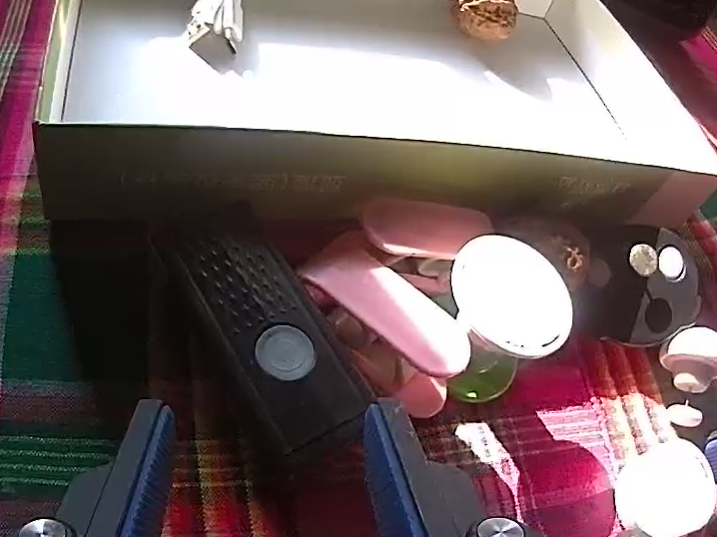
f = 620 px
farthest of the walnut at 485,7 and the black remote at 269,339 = walnut
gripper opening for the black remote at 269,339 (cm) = 2.5
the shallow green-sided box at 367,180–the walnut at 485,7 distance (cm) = 13.8
